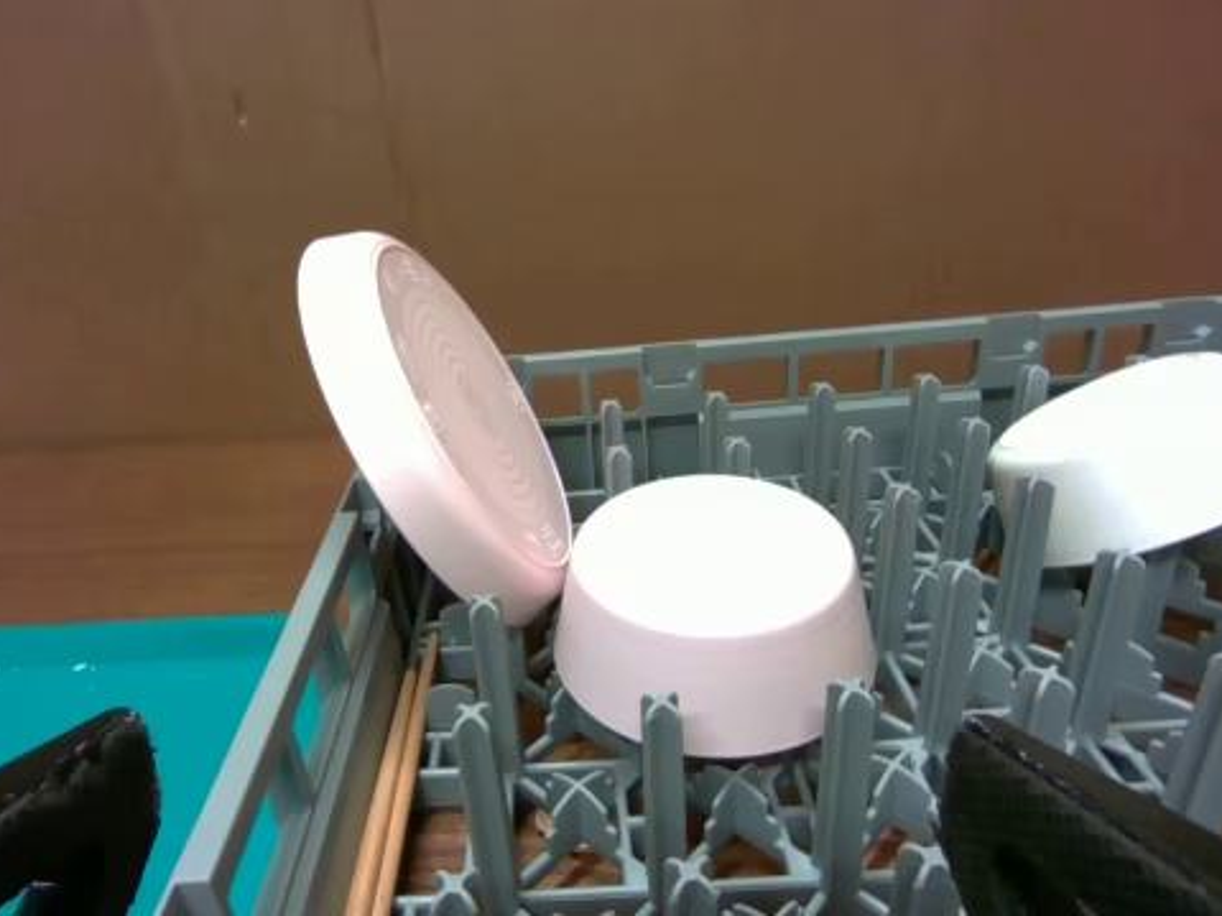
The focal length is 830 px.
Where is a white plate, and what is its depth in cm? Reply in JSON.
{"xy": [432, 417], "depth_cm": 29.4}
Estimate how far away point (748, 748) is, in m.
0.261
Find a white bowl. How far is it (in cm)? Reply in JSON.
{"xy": [715, 611], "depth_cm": 26.1}
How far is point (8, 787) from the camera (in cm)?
7.3
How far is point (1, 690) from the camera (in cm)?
40.2
